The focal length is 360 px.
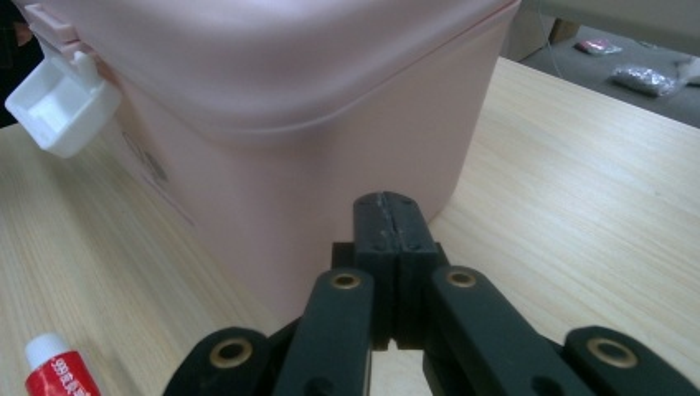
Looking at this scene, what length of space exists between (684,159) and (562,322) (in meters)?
0.20

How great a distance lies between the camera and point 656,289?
198 mm

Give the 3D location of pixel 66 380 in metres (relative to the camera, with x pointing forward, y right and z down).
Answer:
(0.146, -0.115, 0.075)

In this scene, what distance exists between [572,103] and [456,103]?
235 millimetres

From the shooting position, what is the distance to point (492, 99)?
331 mm

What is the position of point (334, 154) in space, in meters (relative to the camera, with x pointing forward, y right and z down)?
(0.094, -0.004, -0.011)

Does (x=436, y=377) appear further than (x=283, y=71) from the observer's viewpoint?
No

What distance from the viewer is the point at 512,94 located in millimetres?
339

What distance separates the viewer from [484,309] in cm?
6.1

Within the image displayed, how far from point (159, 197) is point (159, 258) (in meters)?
0.05

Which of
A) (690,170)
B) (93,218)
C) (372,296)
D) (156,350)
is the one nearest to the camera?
(372,296)

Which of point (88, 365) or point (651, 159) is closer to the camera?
point (88, 365)

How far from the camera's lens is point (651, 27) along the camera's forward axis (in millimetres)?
1136

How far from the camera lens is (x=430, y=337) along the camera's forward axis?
7.5cm

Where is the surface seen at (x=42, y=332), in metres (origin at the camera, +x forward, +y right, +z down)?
(0.180, -0.155, 0.068)

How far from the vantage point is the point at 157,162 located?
0.594 ft

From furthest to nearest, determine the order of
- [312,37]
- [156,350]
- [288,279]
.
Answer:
[156,350], [288,279], [312,37]

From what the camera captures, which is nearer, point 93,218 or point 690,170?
point 93,218

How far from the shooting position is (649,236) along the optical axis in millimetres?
223

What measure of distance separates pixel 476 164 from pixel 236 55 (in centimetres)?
21.9

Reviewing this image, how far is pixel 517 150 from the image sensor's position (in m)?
0.28

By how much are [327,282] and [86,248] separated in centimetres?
21.4
